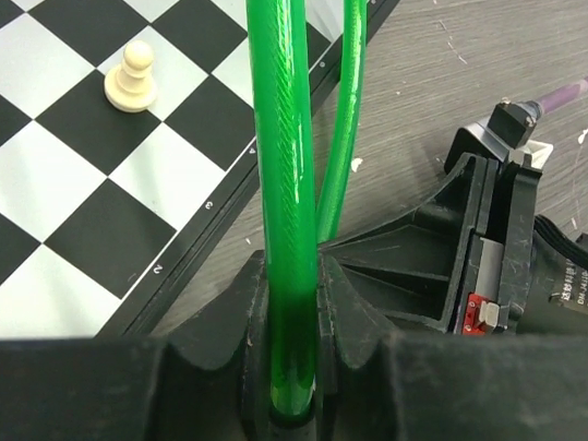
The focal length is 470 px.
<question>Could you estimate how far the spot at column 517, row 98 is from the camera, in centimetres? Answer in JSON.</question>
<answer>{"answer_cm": 35.7}</answer>
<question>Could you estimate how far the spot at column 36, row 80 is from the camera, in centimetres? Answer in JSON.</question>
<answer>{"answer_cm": 18.8}</answer>
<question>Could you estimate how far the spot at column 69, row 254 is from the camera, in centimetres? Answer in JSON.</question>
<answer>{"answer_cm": 17.5}</answer>
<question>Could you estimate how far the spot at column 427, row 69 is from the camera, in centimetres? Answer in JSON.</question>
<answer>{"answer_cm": 32.3}</answer>
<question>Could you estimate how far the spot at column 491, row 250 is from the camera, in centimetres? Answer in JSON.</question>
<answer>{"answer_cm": 18.8}</answer>
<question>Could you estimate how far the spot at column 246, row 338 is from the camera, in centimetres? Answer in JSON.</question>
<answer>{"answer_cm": 8.3}</answer>
